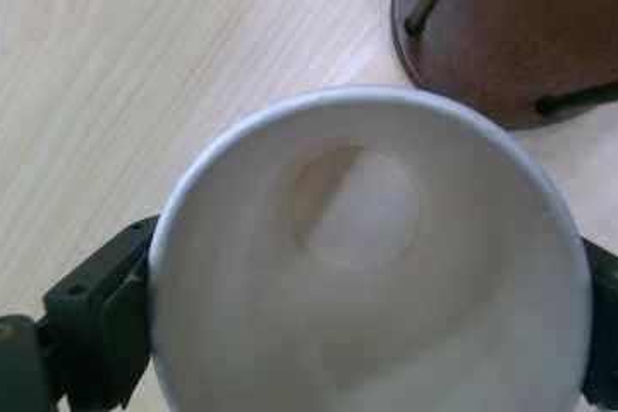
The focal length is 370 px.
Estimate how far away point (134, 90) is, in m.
0.188
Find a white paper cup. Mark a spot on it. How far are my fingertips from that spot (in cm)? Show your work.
Where the fingertips would meet: at (336, 227), depth ≈ 11.2 cm
White paper cup: at (371, 278), depth ≈ 14.8 cm
Ahead = object depth - fingertip depth = 14.8 - 11.2 = 3.6 cm
Right of the fingertips ≈ 1.8 cm
Down from the fingertips ≈ 2.3 cm
Straight-line distance = sqrt(ahead^2 + right^2 + down^2) = sqrt(3.6^2 + 1.8^2 + 2.3^2) = 4.6 cm
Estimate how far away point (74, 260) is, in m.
0.201
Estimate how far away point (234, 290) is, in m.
0.099
